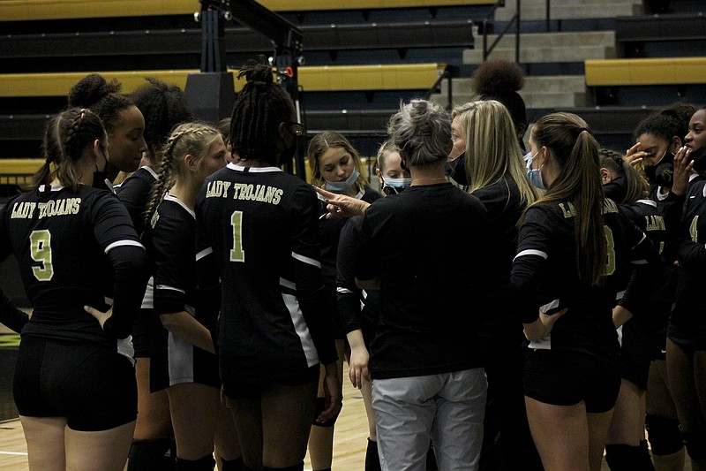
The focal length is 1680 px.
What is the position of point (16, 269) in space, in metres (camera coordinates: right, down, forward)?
(-3.41, 0.34, 16.95)

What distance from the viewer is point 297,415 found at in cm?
439

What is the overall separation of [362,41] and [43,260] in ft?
53.9

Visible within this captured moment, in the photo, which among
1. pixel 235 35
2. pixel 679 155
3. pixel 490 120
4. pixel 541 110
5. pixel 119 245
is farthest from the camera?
pixel 235 35

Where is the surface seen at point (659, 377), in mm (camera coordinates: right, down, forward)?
(1224, 567, 6687)

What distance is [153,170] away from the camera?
551cm

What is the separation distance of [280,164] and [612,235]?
0.93 metres

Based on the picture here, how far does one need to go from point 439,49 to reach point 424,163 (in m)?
16.3

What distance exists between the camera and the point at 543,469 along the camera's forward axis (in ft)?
16.8

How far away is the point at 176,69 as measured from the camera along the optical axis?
21983 mm

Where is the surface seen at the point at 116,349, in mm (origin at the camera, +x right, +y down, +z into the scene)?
(-592, 285, 4187)

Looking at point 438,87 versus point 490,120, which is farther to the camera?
point 438,87

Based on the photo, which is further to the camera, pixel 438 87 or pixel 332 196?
pixel 438 87

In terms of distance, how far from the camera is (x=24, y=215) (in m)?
4.23

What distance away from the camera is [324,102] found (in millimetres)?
20560

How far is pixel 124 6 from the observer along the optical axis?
22.2 m

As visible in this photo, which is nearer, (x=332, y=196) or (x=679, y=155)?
(x=332, y=196)

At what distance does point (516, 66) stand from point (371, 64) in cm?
1504

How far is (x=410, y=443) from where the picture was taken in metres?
4.24

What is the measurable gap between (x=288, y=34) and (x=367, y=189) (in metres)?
6.39

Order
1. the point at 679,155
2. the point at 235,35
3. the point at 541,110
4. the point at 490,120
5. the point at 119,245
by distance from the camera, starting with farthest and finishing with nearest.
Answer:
the point at 235,35
the point at 541,110
the point at 679,155
the point at 490,120
the point at 119,245

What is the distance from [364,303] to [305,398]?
1.01 meters

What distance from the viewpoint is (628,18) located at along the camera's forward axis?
18070 millimetres
